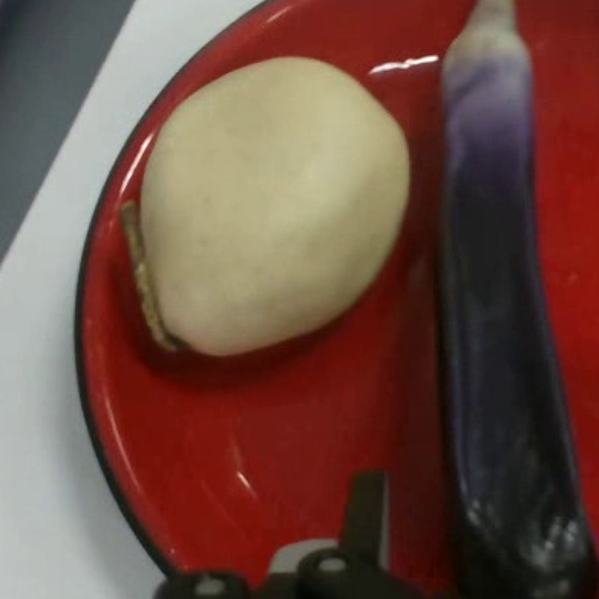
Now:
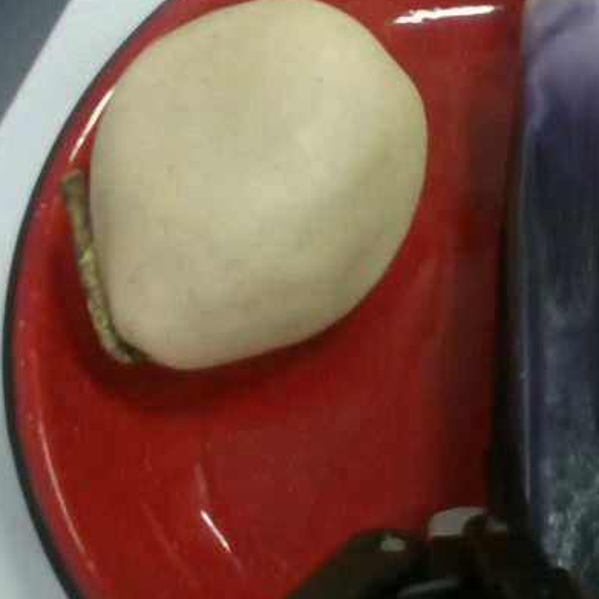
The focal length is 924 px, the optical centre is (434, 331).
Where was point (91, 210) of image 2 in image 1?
[143, 232]
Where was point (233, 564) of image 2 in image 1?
[261, 511]
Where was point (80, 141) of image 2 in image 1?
[128, 176]
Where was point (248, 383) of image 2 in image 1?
[270, 367]
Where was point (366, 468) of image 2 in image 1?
[366, 432]
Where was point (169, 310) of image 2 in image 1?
[206, 309]
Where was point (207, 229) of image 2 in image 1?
[234, 246]
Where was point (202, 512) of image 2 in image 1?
[237, 471]
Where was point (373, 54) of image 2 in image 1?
[361, 102]
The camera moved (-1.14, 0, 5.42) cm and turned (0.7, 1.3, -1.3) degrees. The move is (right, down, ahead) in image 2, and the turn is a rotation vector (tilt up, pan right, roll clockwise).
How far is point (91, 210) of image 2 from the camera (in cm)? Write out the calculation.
Same point in image 1: (143, 232)
Lens distortion: small
Without the rotation = (143, 232) rotated by (-0.7, -1.3, 1.3) degrees = (122, 236)
Shift in x = 122 - 91 = 31 px
Pixels from centre = 122 - 434 = -312 px
Depth = (focal length * move right - pixels from centre * move ahead) / shift = (924 * (-1.14) - (-312) * 5.42) / 31 = (-1053.36 - (-1691.04)) / 31 = 637.68 / 31 = 20.6 cm
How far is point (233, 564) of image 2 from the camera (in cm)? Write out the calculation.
Same point in image 1: (261, 511)
Lens distortion: small
Without the rotation = (261, 511) rotated by (-0.7, -1.3, 1.3) degrees = (235, 519)
Shift in y = 519 - 564 = -45 px
Pixels from centre = 519 - 331 = 188 px
Depth = (focal length * move down - pixels from centre * move ahead) / shift = (924 * 0 - 188 * 5.42) / (-45) = (0 - 1018.96) / (-45) = -1018.96 / (-45) = 22.6 cm
